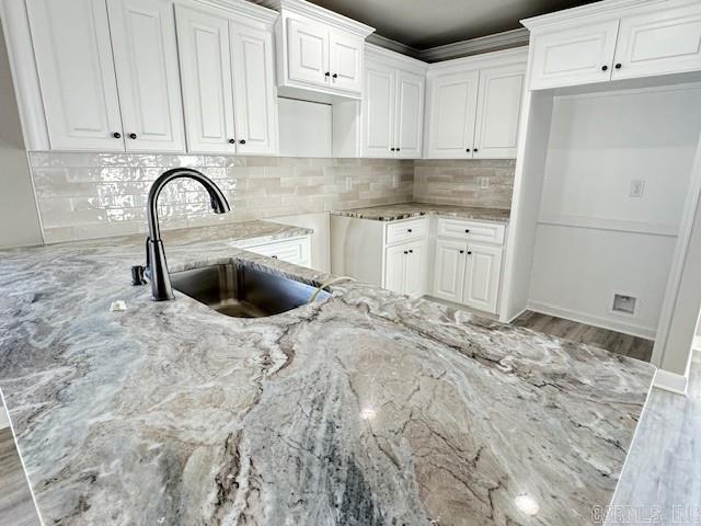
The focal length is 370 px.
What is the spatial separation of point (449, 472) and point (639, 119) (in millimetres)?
3412

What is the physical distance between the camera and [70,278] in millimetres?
1338

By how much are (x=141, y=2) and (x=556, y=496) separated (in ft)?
8.29

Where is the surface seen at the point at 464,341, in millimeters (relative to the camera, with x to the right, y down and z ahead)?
(265, 182, 859)

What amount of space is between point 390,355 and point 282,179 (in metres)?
2.48

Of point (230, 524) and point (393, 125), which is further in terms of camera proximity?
point (393, 125)

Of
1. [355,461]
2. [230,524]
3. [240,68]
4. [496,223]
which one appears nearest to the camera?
[230,524]

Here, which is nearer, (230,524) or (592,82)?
(230,524)

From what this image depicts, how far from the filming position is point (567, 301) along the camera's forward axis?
11.1ft

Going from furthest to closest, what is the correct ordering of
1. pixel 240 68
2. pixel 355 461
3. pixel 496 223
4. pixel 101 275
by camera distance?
pixel 496 223
pixel 240 68
pixel 101 275
pixel 355 461

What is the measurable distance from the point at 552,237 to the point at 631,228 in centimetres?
59

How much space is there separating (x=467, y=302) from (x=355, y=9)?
264cm

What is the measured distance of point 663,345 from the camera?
237 centimetres

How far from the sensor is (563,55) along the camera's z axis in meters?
2.57

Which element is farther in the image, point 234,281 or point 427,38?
point 427,38

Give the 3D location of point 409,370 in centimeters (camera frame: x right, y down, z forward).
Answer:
(12, 21, 73)

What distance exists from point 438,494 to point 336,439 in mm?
158

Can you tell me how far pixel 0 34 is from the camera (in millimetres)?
1738

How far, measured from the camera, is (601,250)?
313 cm

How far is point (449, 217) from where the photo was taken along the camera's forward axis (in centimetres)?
337

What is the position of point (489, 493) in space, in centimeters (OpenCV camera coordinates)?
(17, 29, 46)

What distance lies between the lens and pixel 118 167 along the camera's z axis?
85.7 inches

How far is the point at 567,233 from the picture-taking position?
3.30 metres
